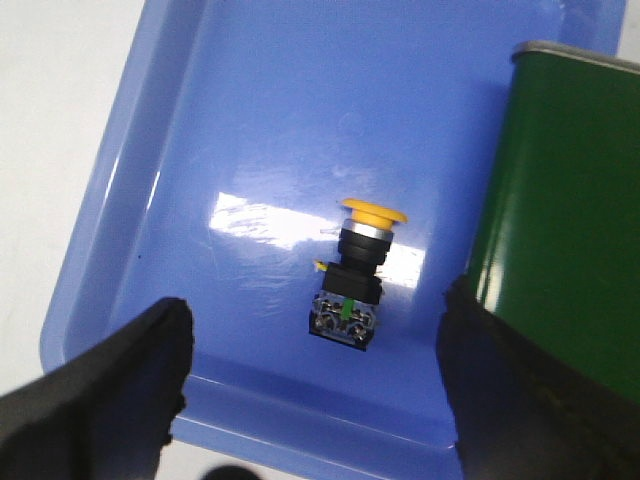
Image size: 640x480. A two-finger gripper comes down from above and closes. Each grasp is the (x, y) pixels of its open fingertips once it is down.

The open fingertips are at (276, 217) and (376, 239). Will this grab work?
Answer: No

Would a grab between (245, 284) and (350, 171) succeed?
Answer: No

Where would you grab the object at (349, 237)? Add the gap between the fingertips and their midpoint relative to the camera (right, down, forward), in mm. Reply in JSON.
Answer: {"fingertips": [[300, 258], [399, 286]], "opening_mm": 60, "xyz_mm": [17, 32, 284]}

